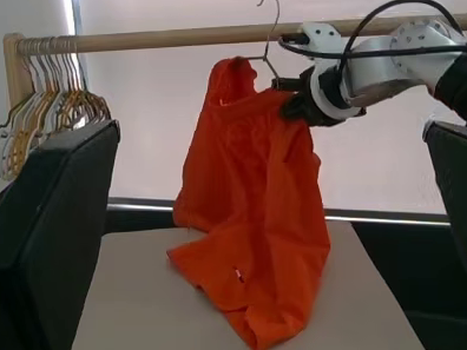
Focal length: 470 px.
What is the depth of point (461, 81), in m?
0.401
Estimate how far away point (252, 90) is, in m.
0.691
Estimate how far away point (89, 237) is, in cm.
8.4
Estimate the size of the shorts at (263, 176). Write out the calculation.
True size ~ 28.0 cm
Endpoints: (229, 322), (283, 92)
Size in the image = sqrt((283 - 229)**2 + (322 - 92)**2) = 236 px
